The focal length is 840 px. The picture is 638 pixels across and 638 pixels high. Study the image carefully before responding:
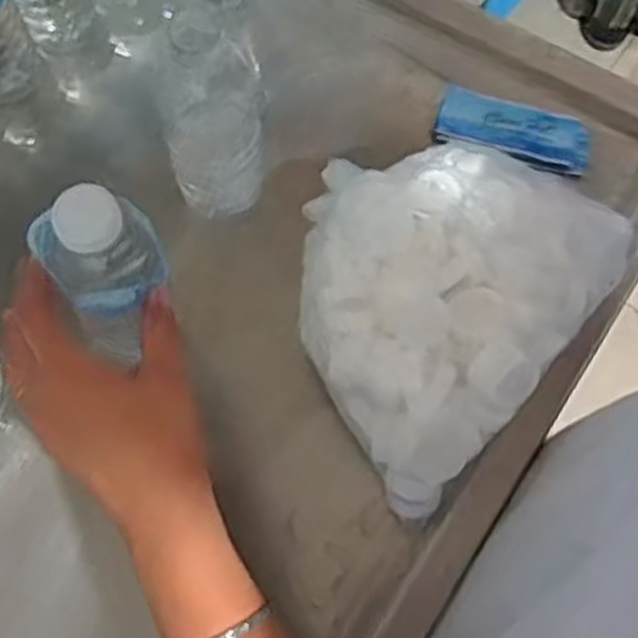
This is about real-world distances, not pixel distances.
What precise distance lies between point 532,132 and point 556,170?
0.108 ft

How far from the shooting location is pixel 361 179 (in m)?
0.473

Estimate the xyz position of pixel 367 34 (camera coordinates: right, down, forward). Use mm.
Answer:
(37, -216, 629)

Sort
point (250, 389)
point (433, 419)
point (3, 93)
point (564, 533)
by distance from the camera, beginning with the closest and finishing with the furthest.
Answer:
point (564, 533), point (433, 419), point (250, 389), point (3, 93)

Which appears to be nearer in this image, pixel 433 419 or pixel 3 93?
pixel 433 419

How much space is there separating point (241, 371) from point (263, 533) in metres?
0.103

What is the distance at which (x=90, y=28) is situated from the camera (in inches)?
24.86

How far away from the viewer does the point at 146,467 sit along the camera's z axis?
38.5 centimetres

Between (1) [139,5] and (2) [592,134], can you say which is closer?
(2) [592,134]

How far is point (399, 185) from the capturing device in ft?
1.509

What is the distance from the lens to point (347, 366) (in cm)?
46.7

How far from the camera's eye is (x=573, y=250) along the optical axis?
0.482 m

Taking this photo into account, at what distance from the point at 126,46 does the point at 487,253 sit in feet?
1.213

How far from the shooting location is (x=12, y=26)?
1.880ft

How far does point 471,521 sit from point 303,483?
104 millimetres

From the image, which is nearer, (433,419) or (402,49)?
(433,419)

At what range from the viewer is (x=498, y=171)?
463 mm

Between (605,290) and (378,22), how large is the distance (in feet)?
0.901

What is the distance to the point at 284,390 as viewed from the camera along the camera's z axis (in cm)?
54.2

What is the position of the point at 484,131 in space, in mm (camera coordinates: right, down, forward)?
(116, -131, 586)

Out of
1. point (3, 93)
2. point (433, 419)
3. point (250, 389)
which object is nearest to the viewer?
point (433, 419)

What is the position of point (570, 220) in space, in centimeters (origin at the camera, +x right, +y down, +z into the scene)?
(14.2, -5.6, 47.7)

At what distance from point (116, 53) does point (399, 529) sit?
427 millimetres
